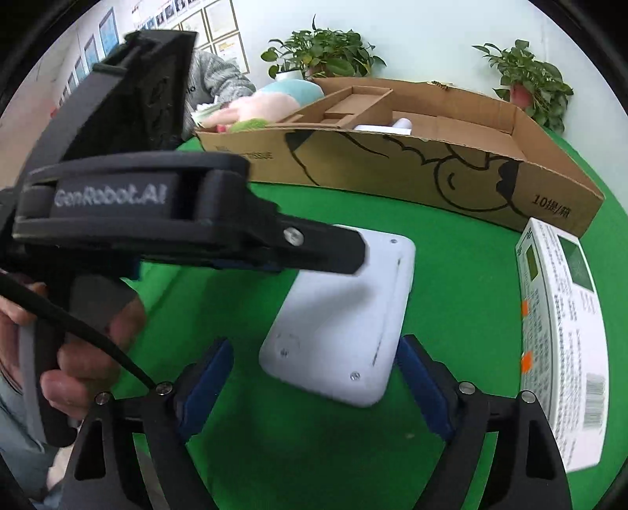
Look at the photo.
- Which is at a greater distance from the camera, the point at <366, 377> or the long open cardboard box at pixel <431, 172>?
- the long open cardboard box at pixel <431, 172>
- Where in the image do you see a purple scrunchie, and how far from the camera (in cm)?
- not in view
